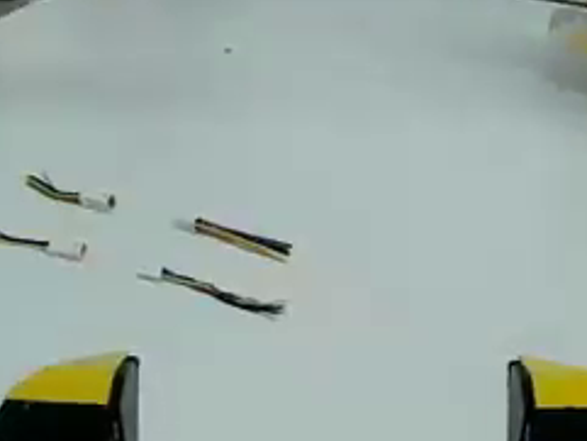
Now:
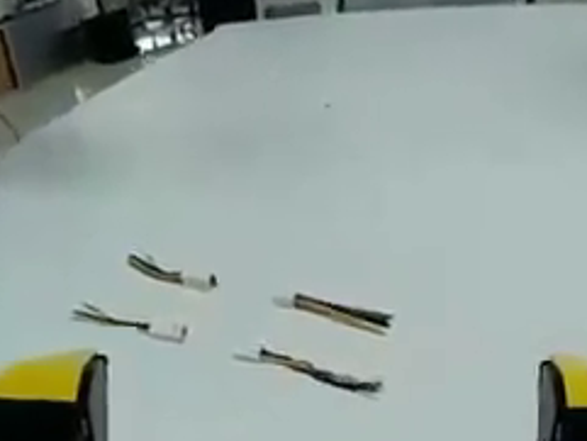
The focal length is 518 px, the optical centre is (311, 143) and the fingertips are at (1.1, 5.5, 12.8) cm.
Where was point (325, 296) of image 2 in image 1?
[226, 222]
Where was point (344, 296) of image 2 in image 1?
[244, 224]
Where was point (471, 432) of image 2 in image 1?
[374, 358]
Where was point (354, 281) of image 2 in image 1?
[255, 211]
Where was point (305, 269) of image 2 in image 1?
[207, 195]
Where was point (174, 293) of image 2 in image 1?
[72, 213]
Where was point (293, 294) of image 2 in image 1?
[194, 219]
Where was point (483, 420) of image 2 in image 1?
[386, 347]
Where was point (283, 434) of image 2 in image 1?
[188, 352]
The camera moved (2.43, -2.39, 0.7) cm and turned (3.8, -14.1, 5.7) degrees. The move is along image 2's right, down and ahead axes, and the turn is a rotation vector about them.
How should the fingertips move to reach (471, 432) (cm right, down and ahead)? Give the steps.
Match in image 1: (374, 358)
Lens distortion: too large to triangulate
Estimated depth ≈ 22.1 cm
Right of the camera ≈ 8.0 cm
Down from the camera ≈ 14.5 cm
From the fingertips = (right, down, depth) - fingertips = (8.0, 14.5, 22.1) - (1.1, 5.5, 12.8) = (6.9, 9.0, 9.3) cm
Between the fingers? no
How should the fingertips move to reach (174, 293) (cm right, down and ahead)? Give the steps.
Match in image 1: (72, 213)
Lens distortion: too large to triangulate
Estimated depth ≈ 36.1 cm
Right of the camera ≈ -10.1 cm
Down from the camera ≈ 11.1 cm
From the fingertips = (right, down, depth) - fingertips = (-10.1, 11.1, 36.1) - (1.1, 5.5, 12.8) = (-11.2, 5.6, 23.3) cm
Between the fingers? no
